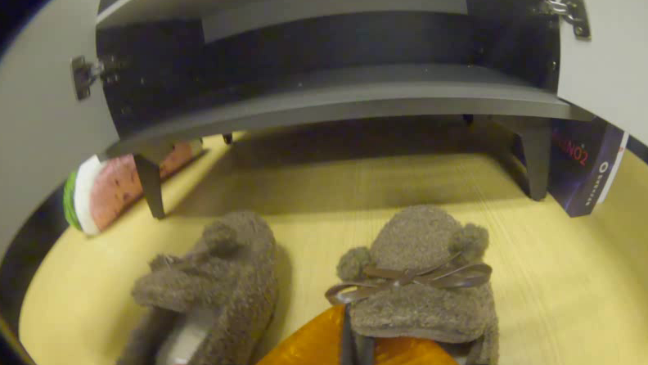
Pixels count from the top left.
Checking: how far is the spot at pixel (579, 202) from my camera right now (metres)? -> 0.173
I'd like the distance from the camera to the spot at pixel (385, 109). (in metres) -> 0.176
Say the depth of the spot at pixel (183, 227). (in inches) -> 11.3
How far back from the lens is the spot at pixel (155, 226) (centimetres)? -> 29.7
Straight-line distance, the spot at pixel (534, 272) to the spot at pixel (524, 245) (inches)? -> 1.4
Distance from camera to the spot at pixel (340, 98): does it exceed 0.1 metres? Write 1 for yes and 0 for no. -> 1
